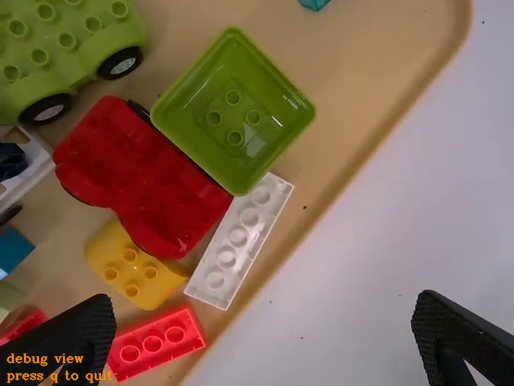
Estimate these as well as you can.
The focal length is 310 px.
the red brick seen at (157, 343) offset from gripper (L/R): left: 2.9 inches
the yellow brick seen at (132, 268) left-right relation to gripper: left
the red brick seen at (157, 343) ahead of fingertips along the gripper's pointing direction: 3.0 inches
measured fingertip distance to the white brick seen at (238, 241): 4.4 inches
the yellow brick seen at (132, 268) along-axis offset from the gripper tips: 3.2 inches
